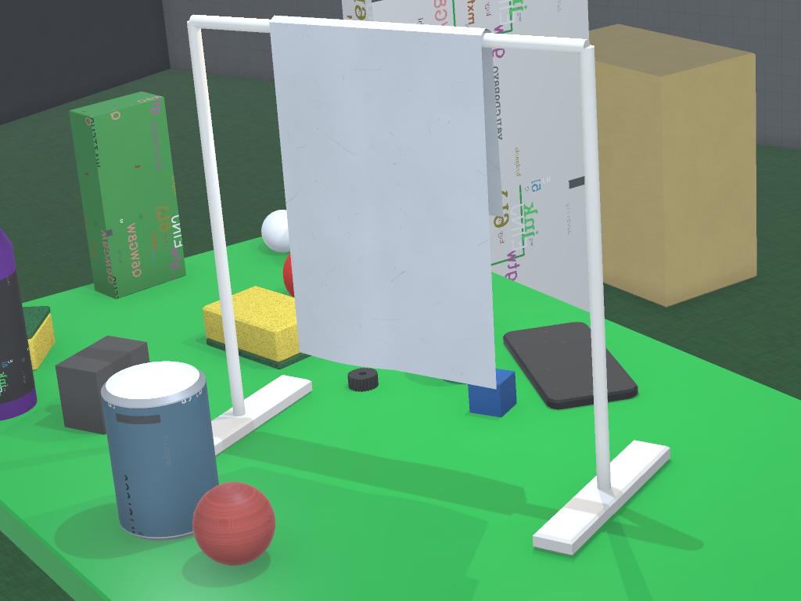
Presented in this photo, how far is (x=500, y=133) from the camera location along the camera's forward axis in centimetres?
295.2

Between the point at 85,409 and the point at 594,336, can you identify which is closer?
the point at 594,336

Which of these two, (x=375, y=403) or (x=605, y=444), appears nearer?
(x=605, y=444)

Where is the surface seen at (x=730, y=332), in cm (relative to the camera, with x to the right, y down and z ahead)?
(66.2, 6.5, 366.4)

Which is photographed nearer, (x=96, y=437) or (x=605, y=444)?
(x=605, y=444)

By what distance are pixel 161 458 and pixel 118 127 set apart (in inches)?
21.11

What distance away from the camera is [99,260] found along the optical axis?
5.781ft

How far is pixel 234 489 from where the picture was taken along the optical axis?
1235 millimetres

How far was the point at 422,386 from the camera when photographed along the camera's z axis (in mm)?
1511

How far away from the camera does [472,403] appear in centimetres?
145.3

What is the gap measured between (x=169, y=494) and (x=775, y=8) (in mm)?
3699

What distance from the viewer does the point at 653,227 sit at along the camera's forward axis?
3.777 metres

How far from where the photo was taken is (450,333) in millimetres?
1302

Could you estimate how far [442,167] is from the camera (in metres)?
1.260

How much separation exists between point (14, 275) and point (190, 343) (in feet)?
0.665

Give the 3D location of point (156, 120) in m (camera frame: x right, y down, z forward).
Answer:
(-0.233, -0.172, 1.745)

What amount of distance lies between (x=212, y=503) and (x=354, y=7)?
1.671m
